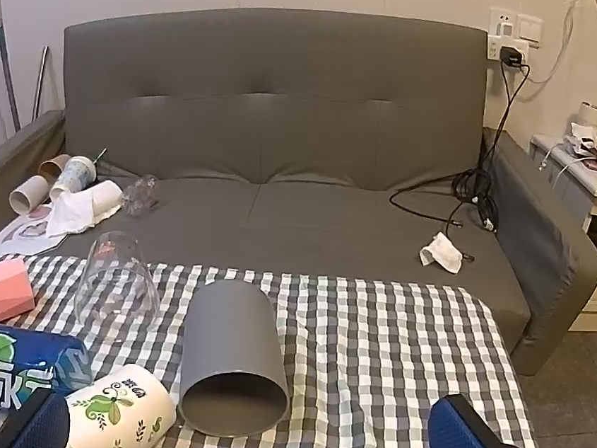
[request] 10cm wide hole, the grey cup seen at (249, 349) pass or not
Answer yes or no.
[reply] yes
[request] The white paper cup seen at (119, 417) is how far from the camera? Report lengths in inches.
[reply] 9in
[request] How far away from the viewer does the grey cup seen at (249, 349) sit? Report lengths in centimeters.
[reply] 27cm
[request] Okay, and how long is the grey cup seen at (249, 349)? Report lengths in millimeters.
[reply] 113mm
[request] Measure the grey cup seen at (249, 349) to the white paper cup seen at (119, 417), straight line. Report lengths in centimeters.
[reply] 9cm
